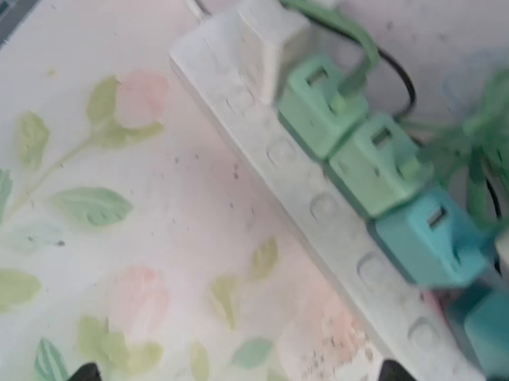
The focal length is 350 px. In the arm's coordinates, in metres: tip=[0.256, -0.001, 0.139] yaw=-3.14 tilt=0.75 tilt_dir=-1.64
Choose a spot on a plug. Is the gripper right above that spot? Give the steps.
Plug: at (378, 172)
Spot straight below the gripper: (218, 321)
Error right in the image ≈ 0.076 m
Error up in the image ≈ 0.070 m
Image right, in the arm's axes = (cos(yaw), sin(yaw)) = (cos(-3.14), sin(-3.14)) = (-1.000, -0.002)
Image up, in the arm's axes = (-sin(yaw), cos(yaw)) = (0.002, -1.000)
Move = error right * image right + error up * image up = 0.076 * (-1.000, -0.002) + 0.070 * (0.002, -1.000) = (-0.076, -0.070) m
Goal = tip + move = (0.256, -0.001) + (-0.076, -0.070) = (0.180, -0.071) m
Distance to move = sqrt((-0.076)^2 + (-0.070)^2) = 0.103 m
Lined up (within 0.02 m)? 0.103 >= 0.02, so no
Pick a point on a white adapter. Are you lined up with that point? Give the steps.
White adapter: at (279, 36)
Spot straight below the gripper: (218, 321)
Error right in the image ≈ 0.028 m
Error up in the image ≈ 0.136 m
Image right, in the arm's axes = (cos(yaw), sin(yaw)) = (cos(-3.14), sin(-3.14)) = (-1.000, -0.002)
Image up, in the arm's axes = (-sin(yaw), cos(yaw)) = (0.002, -1.000)
Move = error right * image right + error up * image up = 0.028 * (-1.000, -0.002) + 0.136 * (0.002, -1.000) = (-0.028, -0.136) m
Goal = tip + move = (0.256, -0.001) + (-0.028, -0.136) = (0.228, -0.137) m
Distance to move = sqrt((-0.028)^2 + (-0.136)^2) = 0.139 m
Lined up (within 0.02 m)? 0.139 >= 0.02, so no
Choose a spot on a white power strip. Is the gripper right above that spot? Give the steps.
White power strip: at (403, 322)
Spot straight below the gripper: (218, 321)
Error right in the image ≈ 0.104 m
Error up in the image ≈ 0.001 m
Image right, in the arm's axes = (cos(yaw), sin(yaw)) = (cos(-3.14), sin(-3.14)) = (-1.000, -0.002)
Image up, in the arm's axes = (-sin(yaw), cos(yaw)) = (0.002, -1.000)
Move = error right * image right + error up * image up = 0.104 * (-1.000, -0.002) + 0.001 * (0.002, -1.000) = (-0.104, -0.001) m
Goal = tip + move = (0.256, -0.001) + (-0.104, -0.001) = (0.152, -0.002) m
Distance to move = sqrt((-0.104)^2 + (-0.001)^2) = 0.104 m
Lined up (within 0.02 m)? 0.104 >= 0.02, so no
